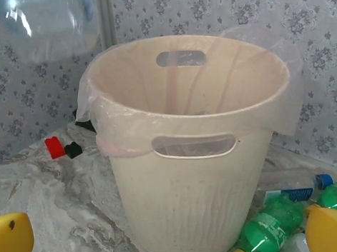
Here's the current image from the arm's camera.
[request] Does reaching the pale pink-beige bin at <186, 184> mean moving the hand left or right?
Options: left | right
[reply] right
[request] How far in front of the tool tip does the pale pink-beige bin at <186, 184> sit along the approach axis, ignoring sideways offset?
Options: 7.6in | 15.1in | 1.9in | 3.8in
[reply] 7.6in
